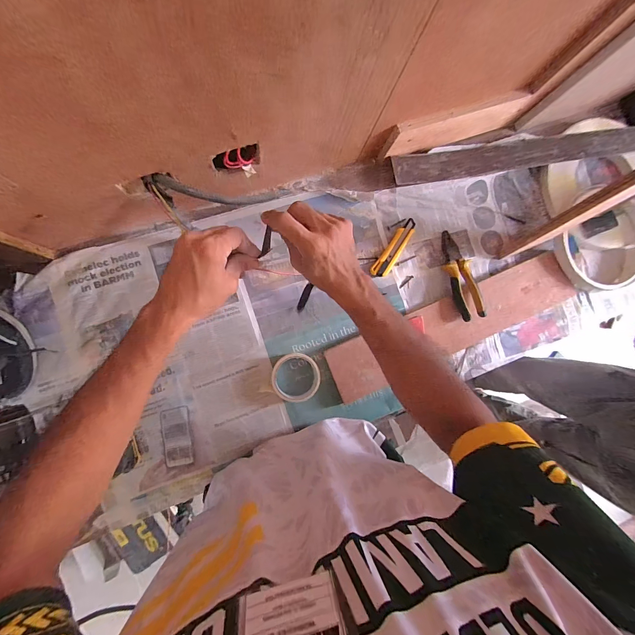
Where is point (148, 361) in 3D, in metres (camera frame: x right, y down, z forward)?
(-0.172, 0.044, 0.298)

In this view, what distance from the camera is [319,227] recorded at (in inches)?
13.69

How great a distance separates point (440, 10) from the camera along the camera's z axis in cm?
32.9

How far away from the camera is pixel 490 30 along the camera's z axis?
1.279ft

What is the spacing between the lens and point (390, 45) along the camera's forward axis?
0.355m

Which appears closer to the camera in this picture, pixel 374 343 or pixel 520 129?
pixel 374 343

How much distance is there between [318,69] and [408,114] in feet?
0.759

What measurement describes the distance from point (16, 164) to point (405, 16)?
0.468m

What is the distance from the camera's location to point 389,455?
48.1cm

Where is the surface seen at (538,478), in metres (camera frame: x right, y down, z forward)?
(0.187, 0.136, 0.266)

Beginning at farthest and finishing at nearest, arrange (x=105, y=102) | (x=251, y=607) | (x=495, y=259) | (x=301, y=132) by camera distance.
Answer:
(x=495, y=259) → (x=301, y=132) → (x=105, y=102) → (x=251, y=607)

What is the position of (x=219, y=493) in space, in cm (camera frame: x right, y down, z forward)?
(-14.0, 24.9, 42.9)

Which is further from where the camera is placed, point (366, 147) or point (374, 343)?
point (366, 147)

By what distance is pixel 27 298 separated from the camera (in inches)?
20.12

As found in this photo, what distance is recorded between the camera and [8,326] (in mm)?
440

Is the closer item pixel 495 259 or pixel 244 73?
pixel 244 73

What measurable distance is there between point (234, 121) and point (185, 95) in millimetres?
72

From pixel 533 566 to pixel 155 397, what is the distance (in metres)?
0.552

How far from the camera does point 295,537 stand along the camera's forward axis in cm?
26.6

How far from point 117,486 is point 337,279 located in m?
0.537

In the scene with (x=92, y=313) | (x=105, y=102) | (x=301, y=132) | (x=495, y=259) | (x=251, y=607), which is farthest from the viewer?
(x=495, y=259)

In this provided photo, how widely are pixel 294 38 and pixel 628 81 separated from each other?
0.756 metres

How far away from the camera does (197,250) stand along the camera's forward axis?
304 mm
